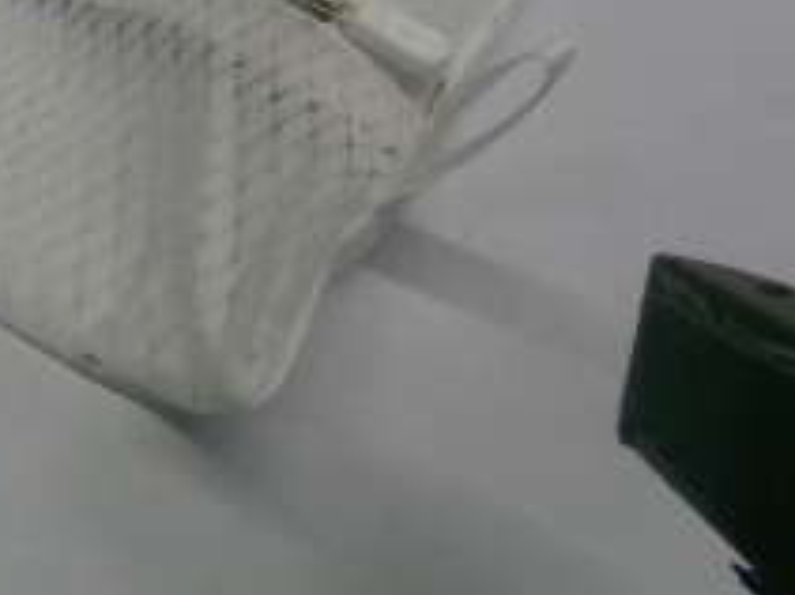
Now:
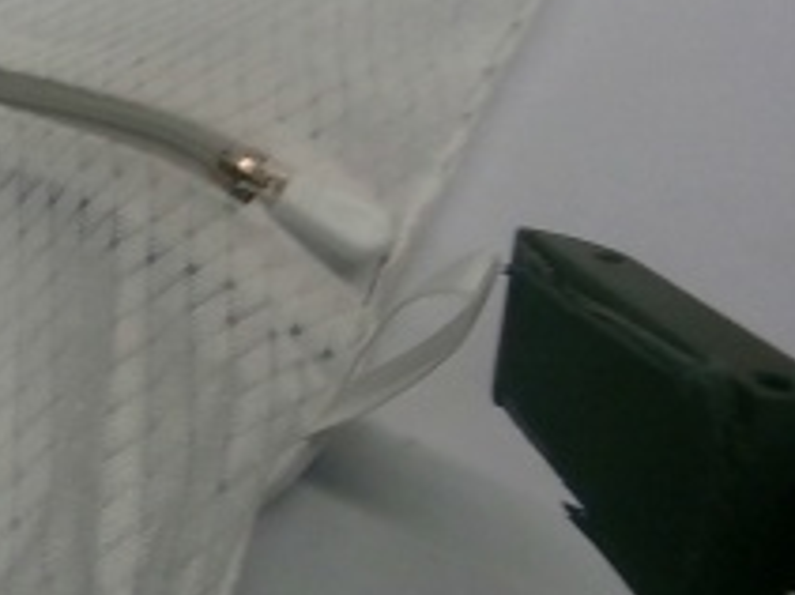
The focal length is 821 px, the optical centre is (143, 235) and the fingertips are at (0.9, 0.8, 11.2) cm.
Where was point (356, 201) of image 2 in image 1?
[418, 25]
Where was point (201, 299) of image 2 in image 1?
[284, 91]
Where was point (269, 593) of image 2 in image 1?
[335, 347]
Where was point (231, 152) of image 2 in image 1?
out of view
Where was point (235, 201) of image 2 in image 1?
[315, 19]
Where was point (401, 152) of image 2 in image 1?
[457, 2]
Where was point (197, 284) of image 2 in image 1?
[280, 81]
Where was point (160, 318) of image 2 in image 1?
[248, 105]
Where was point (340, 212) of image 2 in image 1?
[406, 32]
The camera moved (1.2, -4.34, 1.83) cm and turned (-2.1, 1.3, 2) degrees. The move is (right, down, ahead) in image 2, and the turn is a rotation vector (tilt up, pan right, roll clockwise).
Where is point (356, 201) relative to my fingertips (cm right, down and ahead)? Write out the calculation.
Match in image 1: (418, 25)
Lens distortion: small
Without the rotation = (418, 25) rotated by (2.1, -1.3, -2) degrees = (392, -15)
Disparity in y = -15 - 201 = -216 px
Pixels from centre = -15 - 235 = -250 px
Depth = (focal length * move down - pixels from centre * move ahead) / disparity = (821 * (-4.34) - (-250) * 1.83) / (-216) = (-3563.14 - (-457.5)) / (-216) = -3105.64 / (-216) = 14.4 cm
Right of the camera = (x - centre x) * depth / focal length = (356 - 143) * 14.4 / 821 = 3.7 cm
Down from the camera = (y - centre y) * depth / focal length = (201 - 235) * 14.4 / 821 = -0.6 cm
Offset = (right, down, depth) - fingertips = (3.7, -0.6, 14.4) - (0.9, 0.8, 11.2) = (2.8, -1.4, 3.2) cm
Is that point where the fingertips would close? no
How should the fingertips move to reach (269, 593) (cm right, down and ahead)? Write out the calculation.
Match in image 1: (335, 347)
Lens distortion: small
Without the rotation = (335, 347) rotated by (2.1, -1.3, -2) degrees = (318, 310)
Disparity in y = 310 - 593 = -283 px
Pixels from centre = 310 - 235 = 75 px
Depth = (focal length * move down - pixels from centre * move ahead) / disparity = (821 * (-4.34) - 75 * 1.83) / (-283) = (-3563.14 - 137.25) / (-283) = -3700.39 / (-283) = 13.1 cm
Right of the camera = (x - centre x) * depth / focal length = (269 - 143) * 13.1 / 821 = 2.0 cm
Down from the camera = (y - centre y) * depth / focal length = (593 - 235) * 13.1 / 821 = 5.7 cm
Offset = (right, down, depth) - fingertips = (2.0, 5.7, 13.1) - (0.9, 0.8, 11.2) = (1.1, 4.9, 1.9) cm
Is that point where the fingertips would close? no
